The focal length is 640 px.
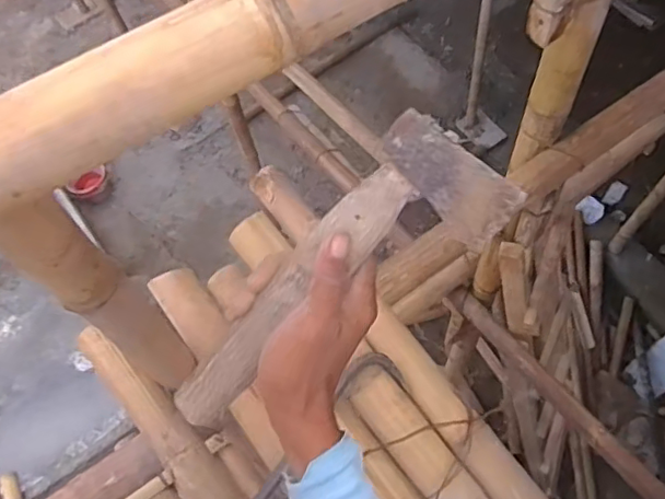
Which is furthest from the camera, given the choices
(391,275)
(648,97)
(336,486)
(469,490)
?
(648,97)

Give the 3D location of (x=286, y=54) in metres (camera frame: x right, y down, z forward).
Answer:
(-0.029, -0.122, 0.402)

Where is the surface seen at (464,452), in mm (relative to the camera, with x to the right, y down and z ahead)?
(163, 251, 788)

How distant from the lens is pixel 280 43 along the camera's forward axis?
39.5 cm

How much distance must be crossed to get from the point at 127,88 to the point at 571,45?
651mm

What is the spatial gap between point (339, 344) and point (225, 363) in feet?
0.304

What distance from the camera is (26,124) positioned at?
0.357 m

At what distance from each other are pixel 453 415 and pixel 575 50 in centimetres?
50.2

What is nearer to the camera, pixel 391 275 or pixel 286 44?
pixel 286 44

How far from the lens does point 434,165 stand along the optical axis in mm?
386

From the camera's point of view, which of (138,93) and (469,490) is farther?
(469,490)

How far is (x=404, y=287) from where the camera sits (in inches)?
37.39

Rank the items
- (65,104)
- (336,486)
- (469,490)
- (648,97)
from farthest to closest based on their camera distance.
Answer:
(648,97)
(469,490)
(336,486)
(65,104)

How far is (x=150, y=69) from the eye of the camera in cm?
37.1

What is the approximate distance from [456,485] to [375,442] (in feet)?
0.361

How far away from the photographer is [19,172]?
1.193ft

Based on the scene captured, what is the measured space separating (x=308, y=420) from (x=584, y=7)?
628mm

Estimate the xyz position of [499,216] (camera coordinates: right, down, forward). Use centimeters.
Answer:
(10.3, -2.1, 39.2)

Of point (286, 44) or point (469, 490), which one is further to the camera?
point (469, 490)

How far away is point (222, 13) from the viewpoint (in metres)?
0.382

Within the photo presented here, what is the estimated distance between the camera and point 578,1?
2.473 ft

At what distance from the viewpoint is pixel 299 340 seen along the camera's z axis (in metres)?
0.393

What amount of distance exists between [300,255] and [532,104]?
0.686m
